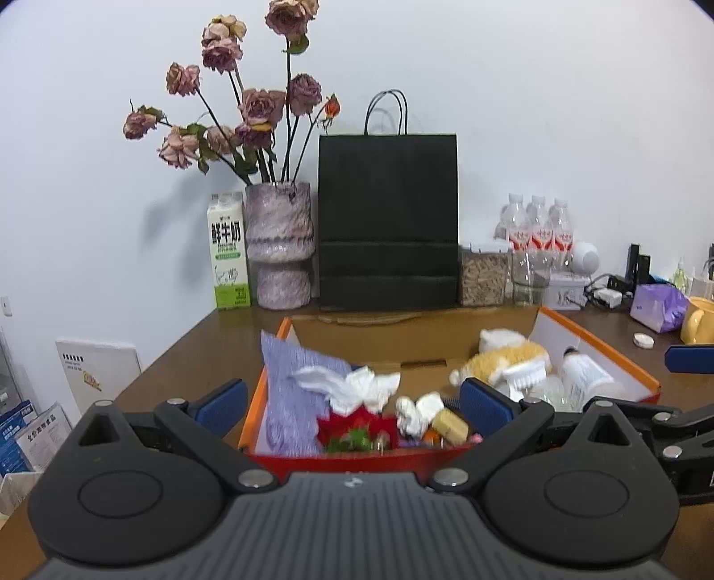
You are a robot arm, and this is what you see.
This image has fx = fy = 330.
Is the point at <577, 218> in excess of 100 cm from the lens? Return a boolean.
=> False
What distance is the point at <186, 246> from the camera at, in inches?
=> Approximately 28.5 in.
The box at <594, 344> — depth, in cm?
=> About 28.8 cm from the camera.
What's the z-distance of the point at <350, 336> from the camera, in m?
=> 0.396 m from the camera.
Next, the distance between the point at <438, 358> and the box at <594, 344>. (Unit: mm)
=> Estimated: 196 mm.
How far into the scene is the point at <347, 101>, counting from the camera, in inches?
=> That's 24.5 in.
